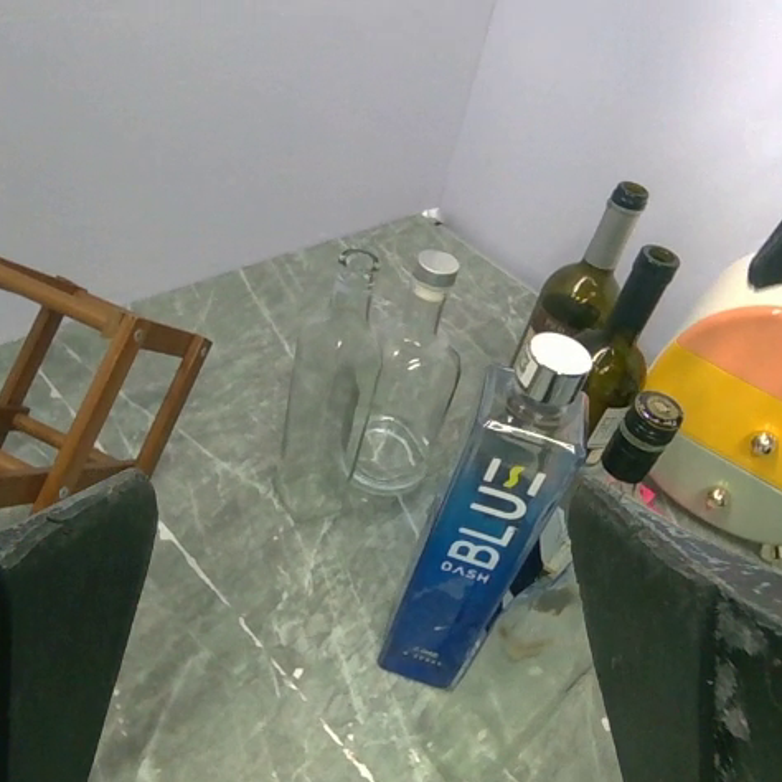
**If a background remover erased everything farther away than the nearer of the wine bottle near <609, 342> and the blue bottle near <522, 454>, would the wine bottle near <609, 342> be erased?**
Yes

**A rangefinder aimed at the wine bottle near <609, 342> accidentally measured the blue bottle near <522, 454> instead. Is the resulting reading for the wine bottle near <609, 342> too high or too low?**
Too low

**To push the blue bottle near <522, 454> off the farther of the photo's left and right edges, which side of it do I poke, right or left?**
Right

